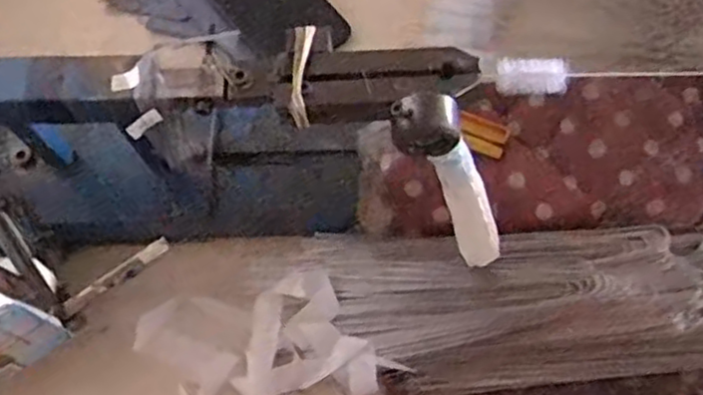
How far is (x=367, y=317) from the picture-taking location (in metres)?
0.48

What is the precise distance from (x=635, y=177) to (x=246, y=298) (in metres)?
0.29

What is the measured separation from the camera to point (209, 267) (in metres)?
0.52

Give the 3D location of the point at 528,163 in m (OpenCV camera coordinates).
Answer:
(0.125, -0.024, 0.479)

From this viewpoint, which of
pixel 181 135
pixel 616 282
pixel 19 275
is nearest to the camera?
pixel 19 275

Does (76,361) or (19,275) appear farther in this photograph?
(76,361)

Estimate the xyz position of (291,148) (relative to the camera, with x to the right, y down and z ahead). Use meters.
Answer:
(-0.043, -0.036, 0.508)

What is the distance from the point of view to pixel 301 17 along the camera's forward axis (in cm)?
59.1

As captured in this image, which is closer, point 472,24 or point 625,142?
point 625,142

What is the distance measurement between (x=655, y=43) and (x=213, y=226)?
39.4 centimetres

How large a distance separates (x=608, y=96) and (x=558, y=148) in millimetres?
55

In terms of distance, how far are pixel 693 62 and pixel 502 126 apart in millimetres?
215

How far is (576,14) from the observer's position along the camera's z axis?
58.3 cm

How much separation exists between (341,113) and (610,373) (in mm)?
254

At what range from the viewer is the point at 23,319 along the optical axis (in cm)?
39.7

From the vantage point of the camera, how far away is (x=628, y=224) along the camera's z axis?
0.47 meters

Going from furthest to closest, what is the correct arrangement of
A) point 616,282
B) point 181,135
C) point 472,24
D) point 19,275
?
point 472,24 → point 181,135 → point 616,282 → point 19,275

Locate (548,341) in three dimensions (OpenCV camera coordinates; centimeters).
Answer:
(13.4, 9.8, 46.1)

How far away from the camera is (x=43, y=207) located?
51.7 cm

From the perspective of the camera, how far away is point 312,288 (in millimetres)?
494

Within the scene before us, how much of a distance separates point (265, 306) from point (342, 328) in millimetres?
56

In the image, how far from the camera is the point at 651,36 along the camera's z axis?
0.57m

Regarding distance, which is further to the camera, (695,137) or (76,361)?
(76,361)
